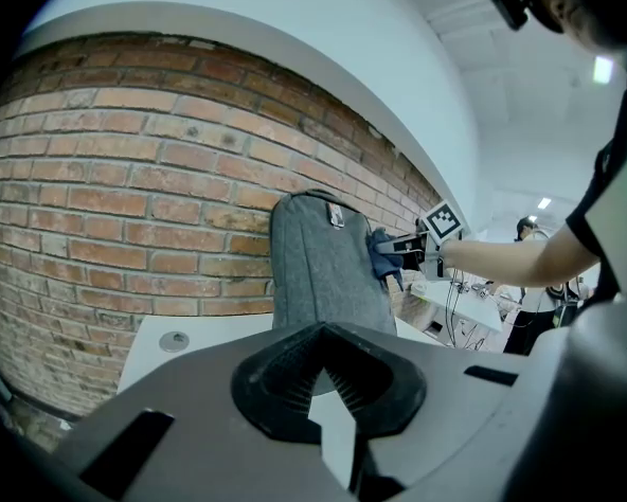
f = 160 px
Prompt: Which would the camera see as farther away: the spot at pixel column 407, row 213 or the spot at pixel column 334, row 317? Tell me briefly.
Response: The spot at pixel column 407, row 213 is the farther one.

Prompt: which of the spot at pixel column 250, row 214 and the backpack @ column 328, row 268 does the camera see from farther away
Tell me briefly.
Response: I think the spot at pixel column 250, row 214.

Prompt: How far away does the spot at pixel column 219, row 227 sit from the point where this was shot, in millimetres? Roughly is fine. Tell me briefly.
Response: Approximately 338 millimeters.

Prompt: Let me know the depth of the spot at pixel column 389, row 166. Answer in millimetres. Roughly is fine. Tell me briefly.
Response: That's 577 millimeters.

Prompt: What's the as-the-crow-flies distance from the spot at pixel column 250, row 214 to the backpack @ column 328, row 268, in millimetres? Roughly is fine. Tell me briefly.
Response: They're about 232 millimeters apart.

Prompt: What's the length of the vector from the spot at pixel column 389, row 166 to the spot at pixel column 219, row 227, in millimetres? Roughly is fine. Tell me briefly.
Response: Straight line: 655 millimeters.

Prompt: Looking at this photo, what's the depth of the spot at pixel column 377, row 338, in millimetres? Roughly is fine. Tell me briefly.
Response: I'd estimate 80 millimeters.

